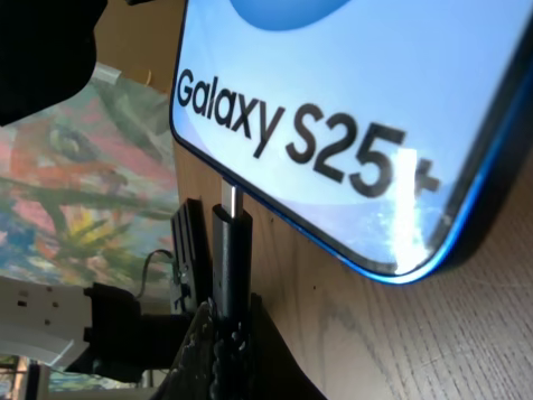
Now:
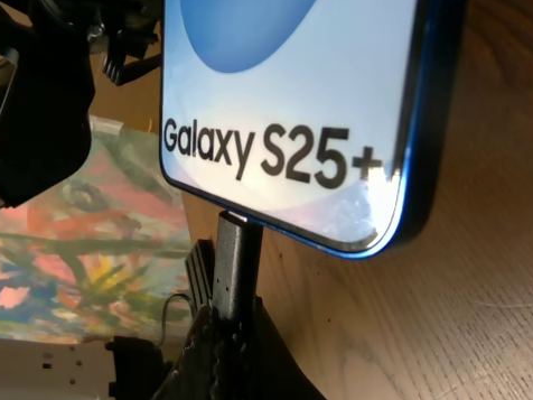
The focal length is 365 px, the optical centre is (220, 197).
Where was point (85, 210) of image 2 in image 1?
[72, 159]
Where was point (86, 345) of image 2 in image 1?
[65, 288]
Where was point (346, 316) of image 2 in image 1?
[333, 284]
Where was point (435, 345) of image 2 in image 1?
[420, 318]
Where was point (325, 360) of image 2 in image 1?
[305, 326]
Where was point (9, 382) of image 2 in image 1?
out of view
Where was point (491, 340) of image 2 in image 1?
[479, 316]
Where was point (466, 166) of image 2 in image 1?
hidden
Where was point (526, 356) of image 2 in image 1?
[513, 335]
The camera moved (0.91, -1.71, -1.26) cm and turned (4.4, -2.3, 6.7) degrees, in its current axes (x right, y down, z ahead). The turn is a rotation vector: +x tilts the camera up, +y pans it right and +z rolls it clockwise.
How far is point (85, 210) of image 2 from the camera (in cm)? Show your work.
Same point in image 1: (72, 159)
Lens distortion: small
Without the rotation = (72, 159) rotated by (-4.4, 2.3, -6.7) degrees = (87, 204)
Disparity in y = 204 - 210 = -6 px, too small to triangulate
Depth by eye ~ 98.8 cm
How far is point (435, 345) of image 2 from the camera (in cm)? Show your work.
Same point in image 1: (420, 318)
Lens distortion: small
Without the rotation = (420, 318) rotated by (-4.4, 2.3, -6.7) degrees = (460, 327)
Disparity in x = 460 - 435 = 25 px
Pixels from centre = 460 - 220 = 240 px
Depth = (focal length * move right - pixels from centre * move ahead) / disparity = (365 * 0.91 - 240 * (-1.26)) / 25 = (332.15 - (-302.4)) / 25 = 634.55 / 25 = 25.4 cm
